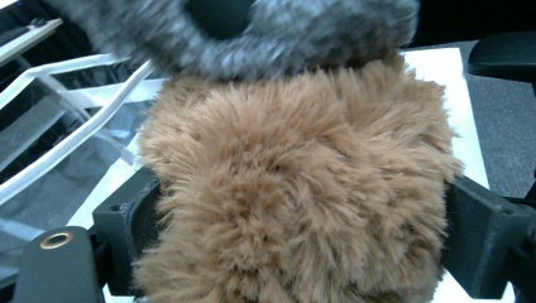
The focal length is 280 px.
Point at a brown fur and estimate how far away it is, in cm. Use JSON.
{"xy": [304, 163], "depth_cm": 6.6}
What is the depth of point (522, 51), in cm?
34.1
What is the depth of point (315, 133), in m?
0.07
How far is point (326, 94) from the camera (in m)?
0.07
